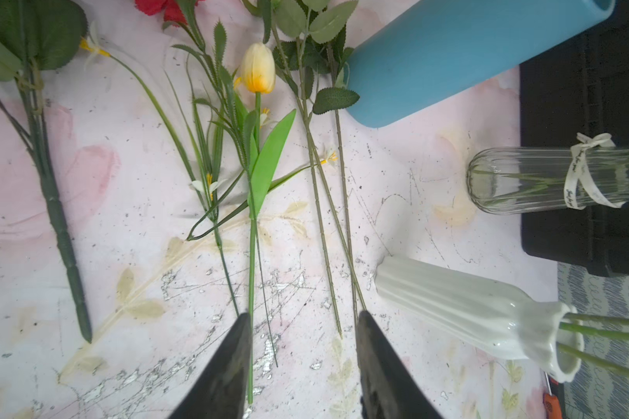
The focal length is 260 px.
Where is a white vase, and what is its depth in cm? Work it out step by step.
Location: (482, 309)
Edge pixels: (468, 342), (493, 280)
Apparent size = √((493 - 468)² + (342 - 280)²) = 67 px
Physical size ≈ 5.6 cm
Depth = focal length × physical size / apparent size = 260 × 5.6 / 67 = 21.7 cm
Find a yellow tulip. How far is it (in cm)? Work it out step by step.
Location: (257, 66)
Edge pixels: (241, 65), (275, 70)
Apparent size = √((275 - 241)² + (70 - 65)²) = 34 px
Physical size ≈ 3.2 cm
Depth = focal length × physical size / apparent size = 260 × 3.2 / 34 = 24.5 cm
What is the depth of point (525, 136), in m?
0.511
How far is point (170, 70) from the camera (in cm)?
24.8
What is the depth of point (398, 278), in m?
0.307
